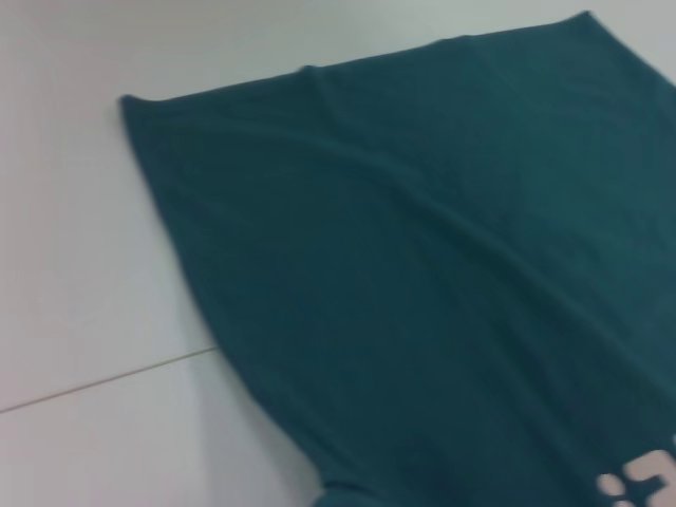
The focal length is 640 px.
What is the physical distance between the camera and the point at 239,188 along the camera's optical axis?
52.0 centimetres

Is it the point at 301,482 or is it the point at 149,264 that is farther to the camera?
the point at 149,264

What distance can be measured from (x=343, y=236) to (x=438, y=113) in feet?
0.614

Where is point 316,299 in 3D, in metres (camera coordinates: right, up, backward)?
(-0.010, -0.029, -0.447)

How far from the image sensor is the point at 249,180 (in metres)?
0.528

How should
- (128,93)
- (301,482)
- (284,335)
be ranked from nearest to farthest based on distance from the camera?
1. (301,482)
2. (284,335)
3. (128,93)

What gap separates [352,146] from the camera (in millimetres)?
566

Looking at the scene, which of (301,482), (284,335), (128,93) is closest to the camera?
(301,482)

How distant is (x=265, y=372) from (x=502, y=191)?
0.251m

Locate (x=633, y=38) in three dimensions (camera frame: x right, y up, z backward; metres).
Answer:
(0.333, 0.242, -0.717)

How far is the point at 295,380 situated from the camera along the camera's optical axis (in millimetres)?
401

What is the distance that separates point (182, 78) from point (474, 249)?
0.339m

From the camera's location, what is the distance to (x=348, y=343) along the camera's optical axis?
422 millimetres

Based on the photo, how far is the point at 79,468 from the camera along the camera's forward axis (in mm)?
359

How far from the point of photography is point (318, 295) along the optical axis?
449 mm

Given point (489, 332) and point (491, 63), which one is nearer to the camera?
point (489, 332)

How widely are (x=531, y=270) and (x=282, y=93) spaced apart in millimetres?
293

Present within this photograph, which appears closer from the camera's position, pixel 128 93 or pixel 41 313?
pixel 41 313

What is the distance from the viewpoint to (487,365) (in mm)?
413

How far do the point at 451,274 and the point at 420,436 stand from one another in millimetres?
135

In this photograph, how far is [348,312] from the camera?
440mm

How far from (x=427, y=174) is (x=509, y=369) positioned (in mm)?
193

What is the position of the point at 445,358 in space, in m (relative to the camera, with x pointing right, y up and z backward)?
(0.073, -0.065, -0.416)
